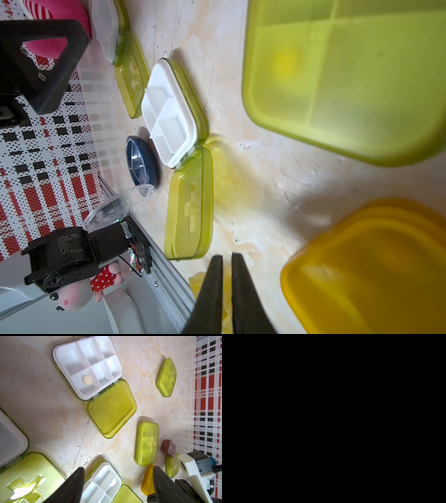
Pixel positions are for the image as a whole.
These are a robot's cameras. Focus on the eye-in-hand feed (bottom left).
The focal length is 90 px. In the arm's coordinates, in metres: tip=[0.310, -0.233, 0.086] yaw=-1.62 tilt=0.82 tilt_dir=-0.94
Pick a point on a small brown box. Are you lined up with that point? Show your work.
Small brown box: at (168, 447)
Going straight down, the gripper lands at: (88, 451)
Error right in the image ≈ 0.244 m
Error up in the image ≈ -0.031 m (measured in the arm's xy plane; from this camera angle, the point appears above the landing spot)
Image right, in the arm's axes = (cos(yaw), sin(yaw)) = (cos(-1.62), sin(-1.62)) = (-0.049, -0.999)
Image up, in the arm's axes = (-sin(yaw), cos(yaw)) = (0.999, -0.049)
Move = error right * image right + error up * image up = 0.244 * (-0.049, -0.999) + (-0.031) * (0.999, -0.049) = (-0.043, -0.242) m
Goal = tip + move = (0.310, -0.233) + (-0.043, -0.242) = (0.267, -0.475) m
Distance to move = sqrt((-0.043)^2 + (-0.242)^2) = 0.246 m
Lined up (within 0.02 m)? 0.246 >= 0.02, so no
